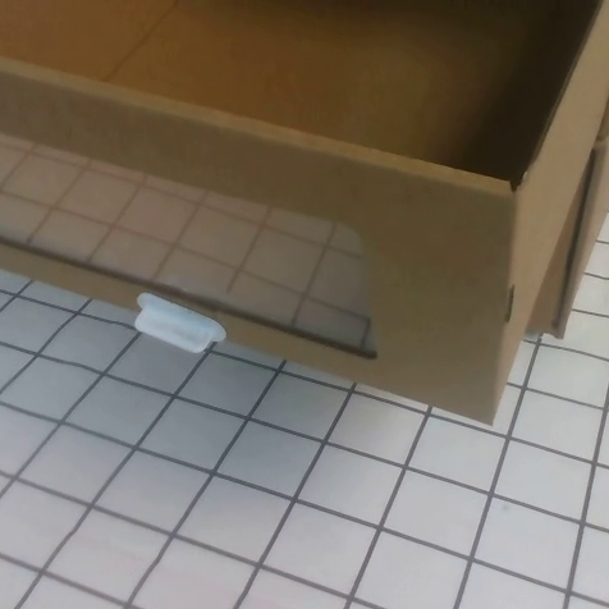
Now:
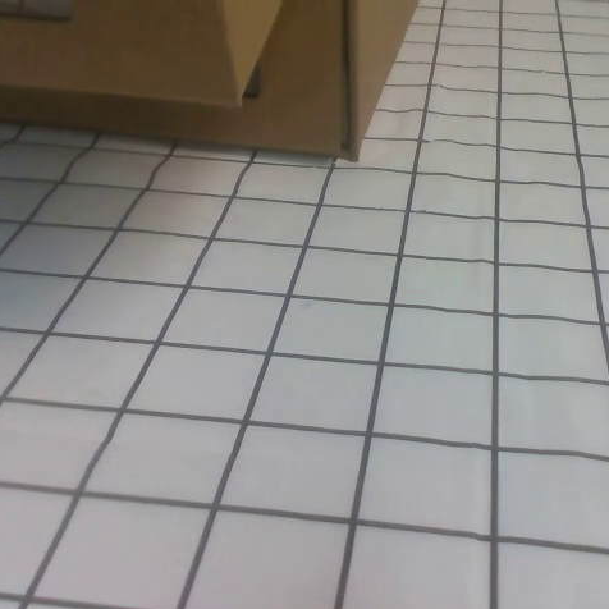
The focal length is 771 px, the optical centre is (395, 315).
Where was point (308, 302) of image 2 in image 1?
[508, 505]
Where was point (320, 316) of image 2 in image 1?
[517, 524]
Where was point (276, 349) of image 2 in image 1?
[477, 556]
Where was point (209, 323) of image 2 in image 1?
[422, 514]
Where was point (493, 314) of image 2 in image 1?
out of view
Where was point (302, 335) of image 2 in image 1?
[501, 545]
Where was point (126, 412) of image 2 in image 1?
[353, 601]
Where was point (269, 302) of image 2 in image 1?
[474, 499]
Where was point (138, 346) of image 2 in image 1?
[364, 528]
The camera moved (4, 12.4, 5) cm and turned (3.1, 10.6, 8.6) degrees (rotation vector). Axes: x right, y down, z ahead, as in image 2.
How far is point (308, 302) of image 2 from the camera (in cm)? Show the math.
Match in image 1: (508, 505)
Lens distortion: small
Without the rotation = (508, 505) rotated by (-3.1, -10.6, -8.6) degrees = (396, 539)
Parallax in y = 539 − 302 = 237 px
Pixels from centre = 539 − 315 = 224 px
Depth = (focal length × move down − pixels from centre × move ahead) ÷ parallax = (771 × 12.4 − 224 × 5) ÷ 237 = (9560.4 − 1120) ÷ 237 = 8440.4 ÷ 237 = 35.6 cm
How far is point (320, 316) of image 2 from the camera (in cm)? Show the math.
Match in image 1: (517, 524)
Lens distortion: small
Without the rotation = (517, 524) rotated by (-3.1, -10.6, -8.6) degrees = (408, 556)
Parallax in y = 556 − 316 = 240 px
Pixels from centre = 556 − 315 = 241 px
Depth = (focal length × move down − pixels from centre × move ahead) ÷ parallax = (771 × 12.4 − 241 × 5) ÷ 240 = (9560.4 − 1205) ÷ 240 = 8355.4 ÷ 240 = 34.8 cm
